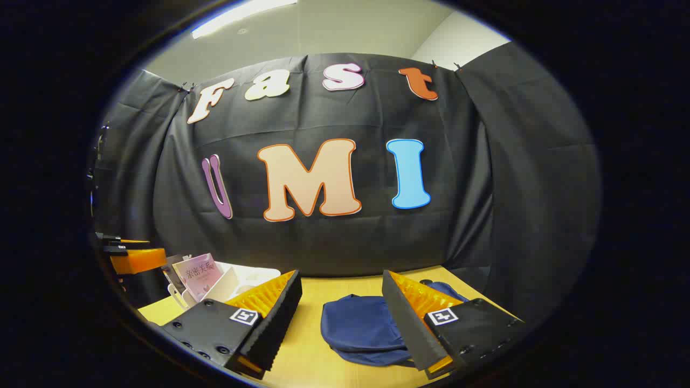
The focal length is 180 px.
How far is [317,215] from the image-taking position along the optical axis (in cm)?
61.9

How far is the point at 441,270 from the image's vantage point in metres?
0.622

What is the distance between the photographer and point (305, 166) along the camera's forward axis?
601mm

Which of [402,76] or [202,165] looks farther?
[402,76]

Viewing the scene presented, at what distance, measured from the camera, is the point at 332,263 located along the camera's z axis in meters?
0.640

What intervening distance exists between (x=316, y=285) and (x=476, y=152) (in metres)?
1.004

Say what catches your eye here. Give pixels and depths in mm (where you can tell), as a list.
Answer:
- bookshelf (242, 278): 379 mm
- schoolbag (361, 328)
- pink book (200, 272)

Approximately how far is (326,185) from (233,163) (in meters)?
0.403

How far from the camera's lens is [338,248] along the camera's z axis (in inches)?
25.02

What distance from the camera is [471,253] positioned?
2.153ft

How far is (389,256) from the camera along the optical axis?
2.127 feet

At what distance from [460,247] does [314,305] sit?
684 millimetres

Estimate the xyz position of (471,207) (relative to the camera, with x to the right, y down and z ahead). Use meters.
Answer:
(0.583, 0.048, 0.641)

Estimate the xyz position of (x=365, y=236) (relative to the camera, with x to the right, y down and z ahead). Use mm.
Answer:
(76, 162, 636)

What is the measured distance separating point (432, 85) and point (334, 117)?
23.84 inches

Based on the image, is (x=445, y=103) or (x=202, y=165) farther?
(x=445, y=103)

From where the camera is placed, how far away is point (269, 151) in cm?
58.4
